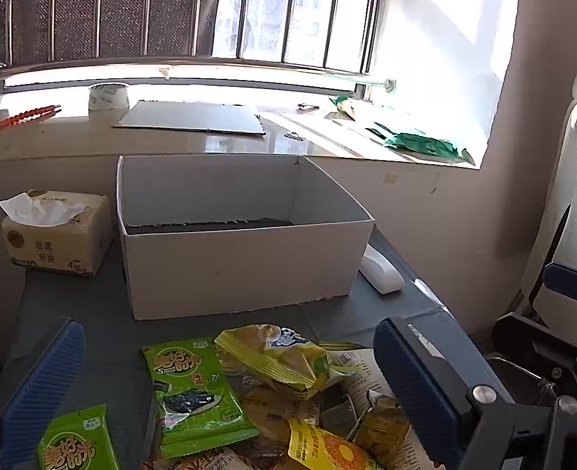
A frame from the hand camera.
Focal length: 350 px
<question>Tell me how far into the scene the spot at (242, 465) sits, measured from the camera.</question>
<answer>22.8 cm</answer>
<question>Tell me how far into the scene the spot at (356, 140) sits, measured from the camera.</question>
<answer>70.5 cm</answer>
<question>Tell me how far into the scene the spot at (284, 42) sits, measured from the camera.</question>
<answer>85.7 cm</answer>
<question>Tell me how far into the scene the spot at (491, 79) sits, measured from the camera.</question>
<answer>65.6 cm</answer>
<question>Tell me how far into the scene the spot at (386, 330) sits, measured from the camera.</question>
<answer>10.9 cm</answer>
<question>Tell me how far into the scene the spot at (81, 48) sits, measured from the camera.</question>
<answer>69.2 cm</answer>
